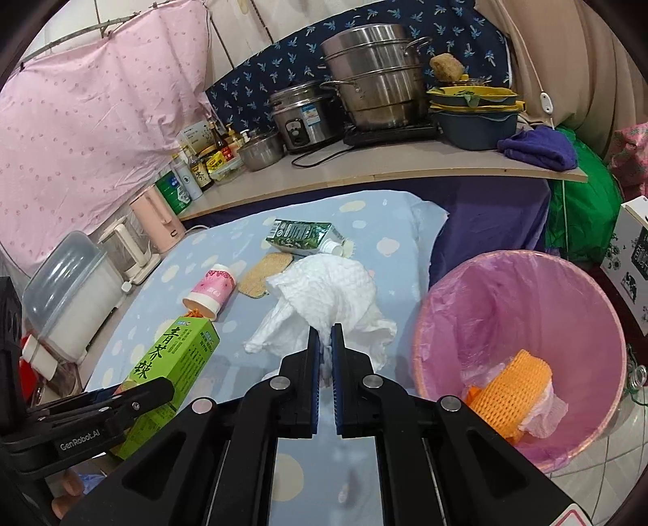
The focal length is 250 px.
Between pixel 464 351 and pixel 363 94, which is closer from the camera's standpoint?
pixel 464 351

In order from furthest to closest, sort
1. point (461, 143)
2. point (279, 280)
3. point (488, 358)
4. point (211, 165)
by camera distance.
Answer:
point (211, 165), point (461, 143), point (488, 358), point (279, 280)

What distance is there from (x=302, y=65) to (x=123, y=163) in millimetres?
874

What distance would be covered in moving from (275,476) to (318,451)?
51mm

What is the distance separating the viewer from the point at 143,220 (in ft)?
2.393

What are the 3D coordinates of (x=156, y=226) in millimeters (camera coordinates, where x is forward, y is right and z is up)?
(758, -619, 166)

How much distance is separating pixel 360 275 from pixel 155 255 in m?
0.885

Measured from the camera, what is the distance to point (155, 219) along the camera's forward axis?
74.3 cm

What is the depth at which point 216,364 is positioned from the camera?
0.979ft

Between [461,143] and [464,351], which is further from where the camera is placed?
[461,143]

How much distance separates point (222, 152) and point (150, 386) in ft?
4.046

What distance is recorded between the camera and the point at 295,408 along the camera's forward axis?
0.070 metres

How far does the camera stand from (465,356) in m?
0.332

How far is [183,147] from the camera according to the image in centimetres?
100.7

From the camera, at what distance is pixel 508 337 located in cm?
29.5

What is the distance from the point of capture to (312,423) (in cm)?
6.6

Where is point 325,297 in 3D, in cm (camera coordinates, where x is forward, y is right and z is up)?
(13.2, 0.0, -1.3)

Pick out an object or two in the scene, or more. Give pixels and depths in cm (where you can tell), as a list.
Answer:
- orange net (510, 389)
- crumpled white paper towel (328, 291): 13.5 cm
- pink-lined trash bin (523, 291): 24.9 cm
